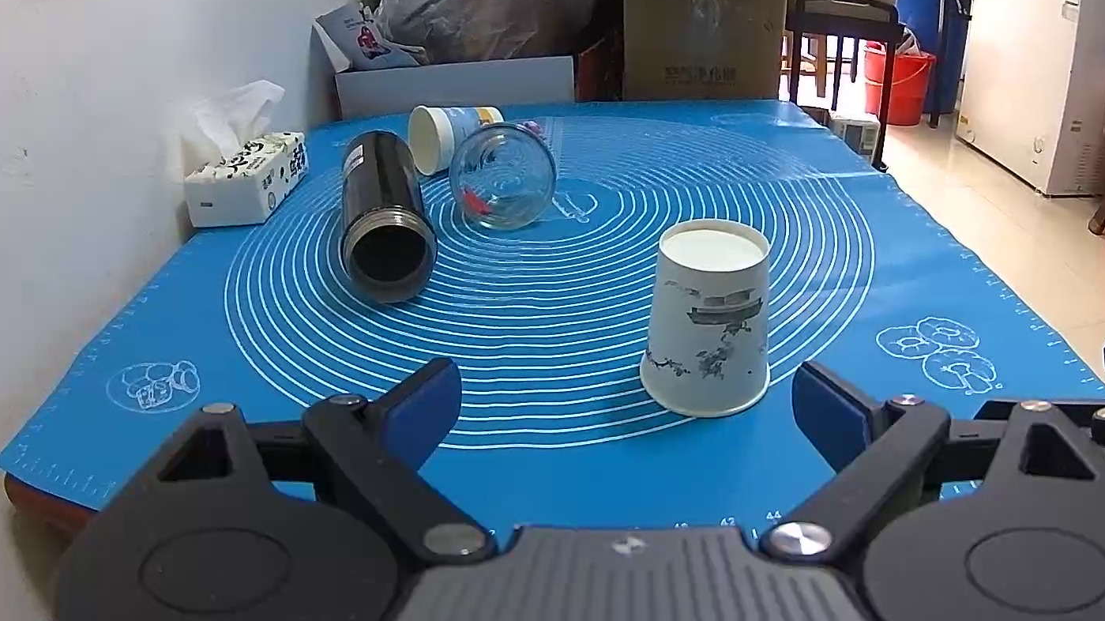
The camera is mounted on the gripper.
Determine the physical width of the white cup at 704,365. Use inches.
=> About 2.2 inches, judging by the image.
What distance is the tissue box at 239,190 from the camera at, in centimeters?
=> About 45.0 centimeters.
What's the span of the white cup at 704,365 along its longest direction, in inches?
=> around 3.8 inches
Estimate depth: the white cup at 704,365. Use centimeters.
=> 26.5 centimeters.
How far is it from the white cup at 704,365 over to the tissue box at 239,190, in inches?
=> roughly 17.4 inches
